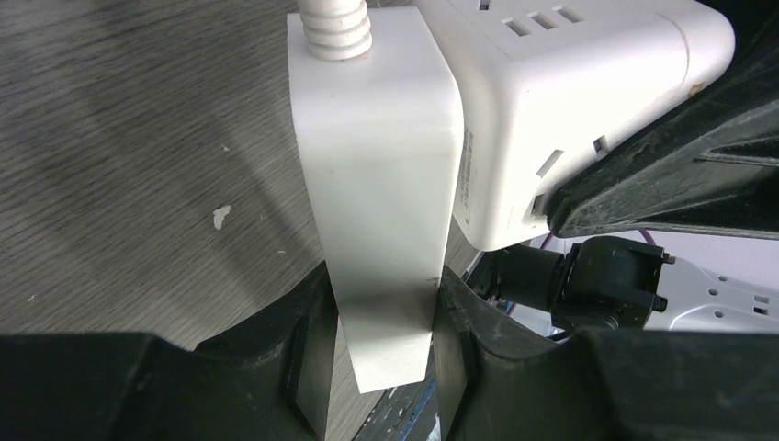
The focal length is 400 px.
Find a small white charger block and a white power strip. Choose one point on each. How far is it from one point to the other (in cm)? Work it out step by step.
Small white charger block: at (377, 106), depth ≈ 7.0 cm
White power strip: at (571, 69), depth ≈ 7.6 cm
Gap across the image ≈ 3.8 cm
Depth gap = 7.6 - 7.0 = 0.6 cm
Distance = √(gap across the image² + depth gap²) = √(3.8² + 0.6²) = 3.8 cm
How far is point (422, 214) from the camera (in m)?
0.088
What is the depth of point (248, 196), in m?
0.169
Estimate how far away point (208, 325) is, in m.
0.164
